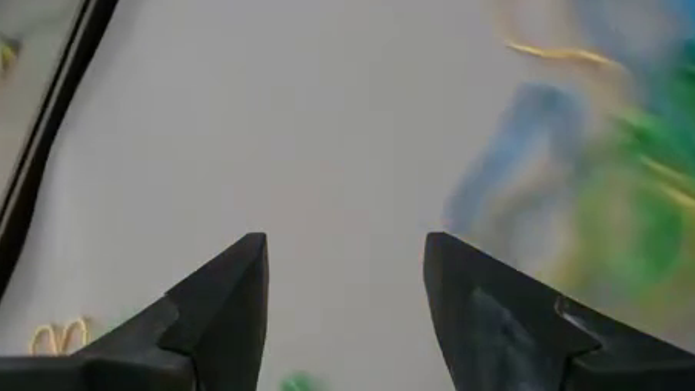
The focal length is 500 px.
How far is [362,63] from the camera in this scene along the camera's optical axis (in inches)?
9.80

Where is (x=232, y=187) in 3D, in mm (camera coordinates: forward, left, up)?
(274, 64, 5)

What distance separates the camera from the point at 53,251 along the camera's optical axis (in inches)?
13.19

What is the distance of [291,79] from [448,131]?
9.1 centimetres

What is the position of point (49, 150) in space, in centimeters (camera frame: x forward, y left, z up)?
(34.5, 22.0, 3.3)

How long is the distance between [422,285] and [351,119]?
3.40 inches

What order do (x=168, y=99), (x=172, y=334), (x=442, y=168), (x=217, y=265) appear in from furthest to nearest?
1. (x=168, y=99)
2. (x=442, y=168)
3. (x=217, y=265)
4. (x=172, y=334)

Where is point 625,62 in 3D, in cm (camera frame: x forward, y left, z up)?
(20.0, -10.7, 5.2)

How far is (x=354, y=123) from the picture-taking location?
0.811 ft

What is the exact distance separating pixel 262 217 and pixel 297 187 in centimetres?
2.6

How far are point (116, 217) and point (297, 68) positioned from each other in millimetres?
156

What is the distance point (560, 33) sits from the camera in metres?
0.21

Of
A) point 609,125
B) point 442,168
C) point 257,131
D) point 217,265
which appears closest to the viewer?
point 217,265

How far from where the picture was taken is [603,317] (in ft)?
0.24

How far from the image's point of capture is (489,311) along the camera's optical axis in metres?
0.08

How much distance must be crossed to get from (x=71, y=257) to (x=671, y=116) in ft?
1.12

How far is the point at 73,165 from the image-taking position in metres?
0.34

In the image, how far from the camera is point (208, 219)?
0.915 ft

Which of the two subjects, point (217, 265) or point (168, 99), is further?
point (168, 99)

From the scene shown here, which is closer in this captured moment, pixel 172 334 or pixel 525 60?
pixel 172 334

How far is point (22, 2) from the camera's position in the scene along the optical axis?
1.88m

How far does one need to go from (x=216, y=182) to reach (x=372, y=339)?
0.12m

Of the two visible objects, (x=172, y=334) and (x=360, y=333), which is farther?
(x=360, y=333)
